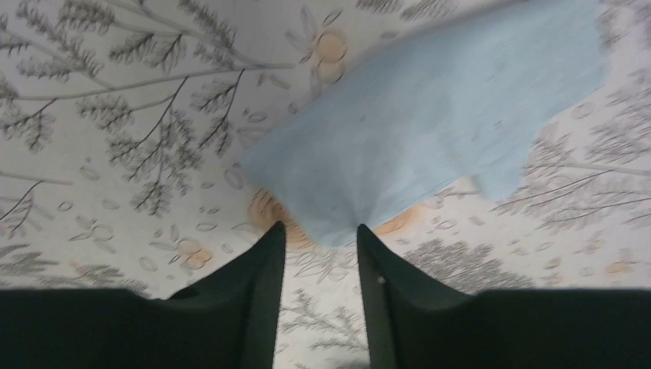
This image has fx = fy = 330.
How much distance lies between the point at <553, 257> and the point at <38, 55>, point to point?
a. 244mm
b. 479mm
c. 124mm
a
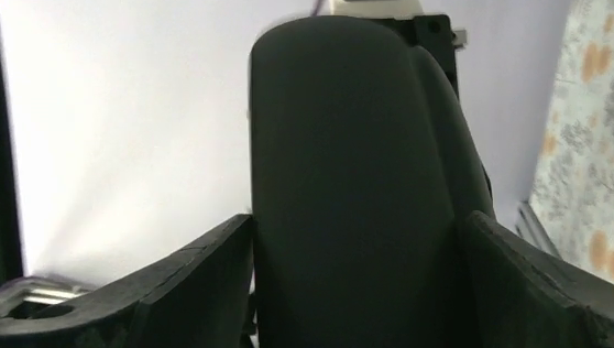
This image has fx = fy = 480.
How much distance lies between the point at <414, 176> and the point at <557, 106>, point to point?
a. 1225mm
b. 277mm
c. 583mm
c
